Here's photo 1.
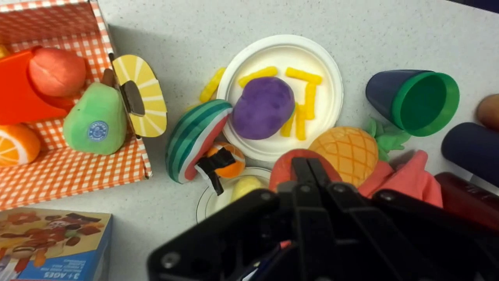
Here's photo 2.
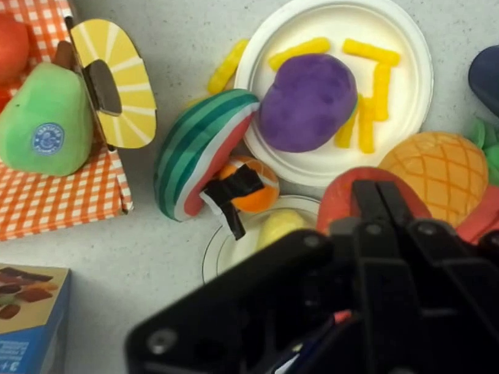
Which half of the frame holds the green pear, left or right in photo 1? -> left
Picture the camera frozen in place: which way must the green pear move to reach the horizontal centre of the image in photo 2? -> right
